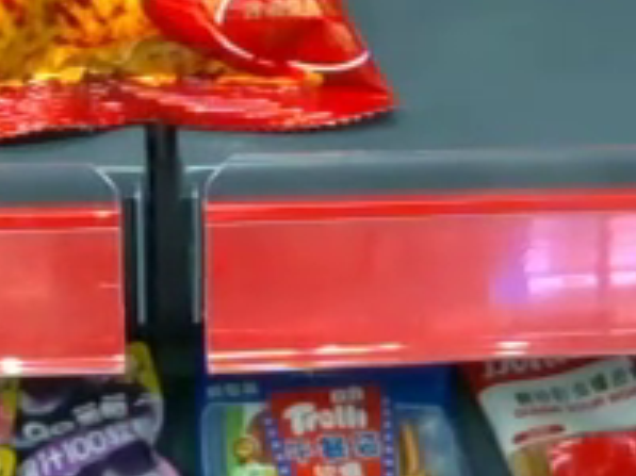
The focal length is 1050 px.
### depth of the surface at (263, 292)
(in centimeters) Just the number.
24.5

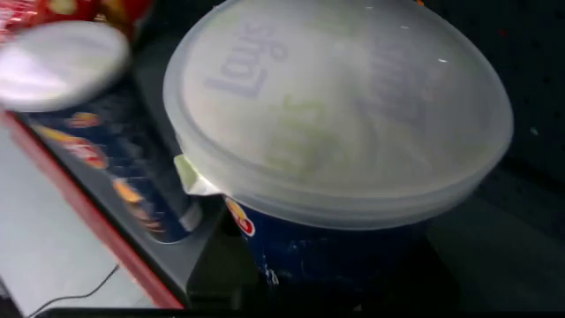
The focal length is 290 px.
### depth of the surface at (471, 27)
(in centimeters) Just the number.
25.8

